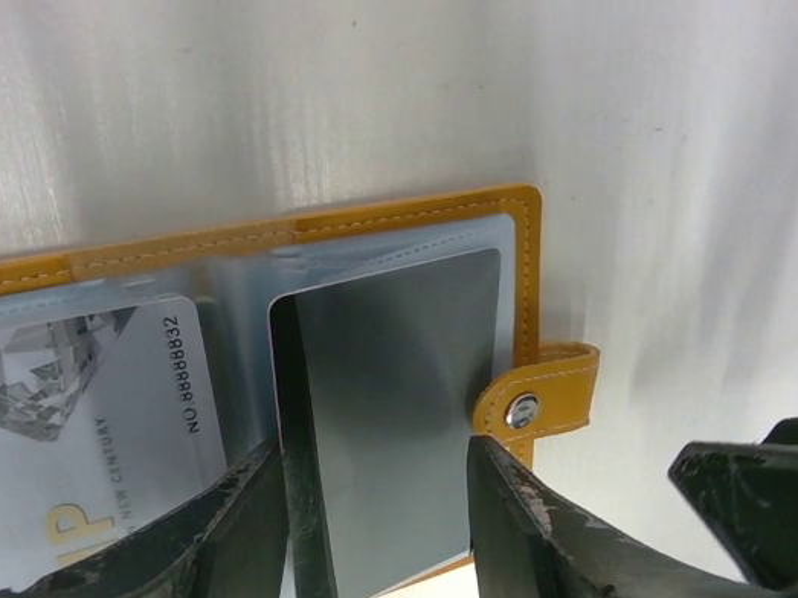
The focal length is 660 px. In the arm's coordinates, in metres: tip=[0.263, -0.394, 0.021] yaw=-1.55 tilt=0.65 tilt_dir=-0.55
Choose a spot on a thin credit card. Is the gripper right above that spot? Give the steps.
Thin credit card: at (40, 426)
Where the gripper would land: (376, 449)
Error right in the picture: about -0.067 m
Error up in the picture: about 0.014 m
Picture right, in the arm's axes = (cos(yaw), sin(yaw)) = (cos(-1.55), sin(-1.55)) = (0.021, -1.000)
Picture up, in the arm's axes = (-sin(yaw), cos(yaw)) = (1.000, 0.021)
Move = error right * picture right + error up * picture up = -0.067 * (0.021, -1.000) + 0.014 * (1.000, 0.021) = (0.013, 0.067) m
New position = tip + move = (0.263, -0.394) + (0.013, 0.067) = (0.276, -0.327) m
Distance to move = sqrt(0.013^2 + 0.067^2) = 0.068 m
Lined up (within 0.02 m)? 0.068 >= 0.02, so no
